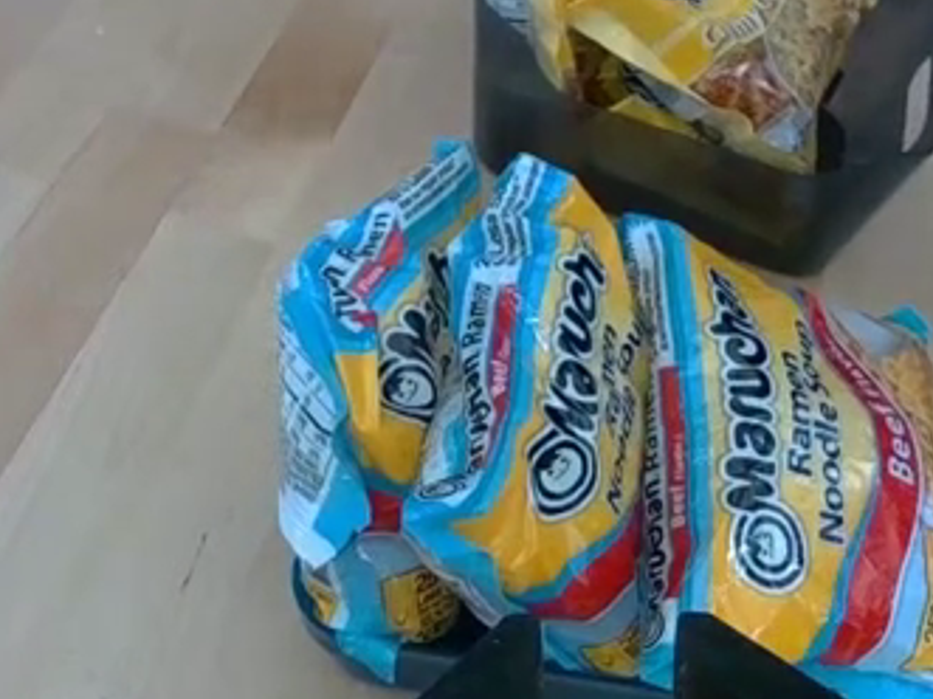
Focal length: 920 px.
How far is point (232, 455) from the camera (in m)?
0.335
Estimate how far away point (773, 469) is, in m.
0.225
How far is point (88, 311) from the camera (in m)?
0.352
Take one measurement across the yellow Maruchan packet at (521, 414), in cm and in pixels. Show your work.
Actual span ≈ 5.1 cm
Edge pixels: (438, 412), (643, 417)
Span in the image = sqrt((643 - 438)^2 + (417 - 412)^2) = 205 px
